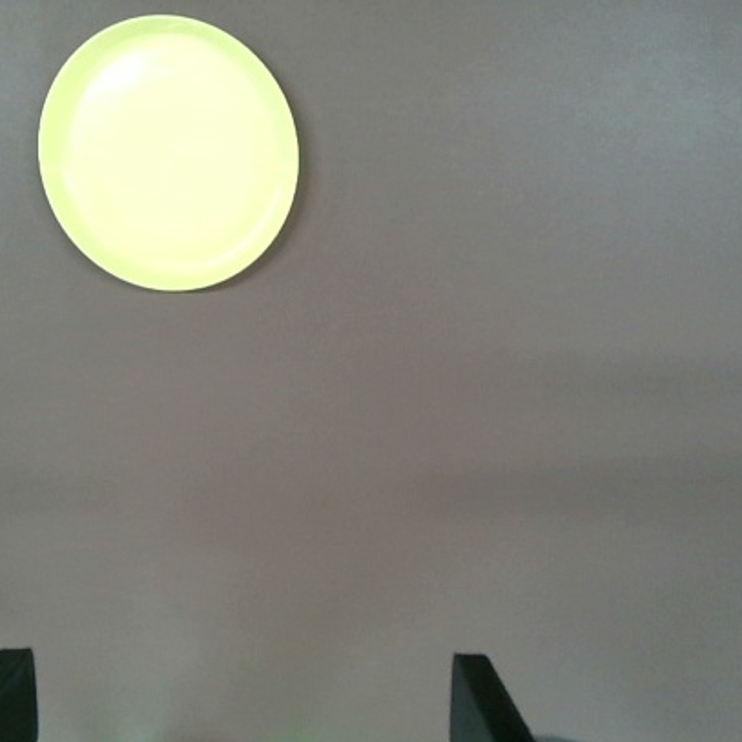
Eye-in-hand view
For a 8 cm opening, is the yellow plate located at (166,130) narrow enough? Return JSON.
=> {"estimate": false}
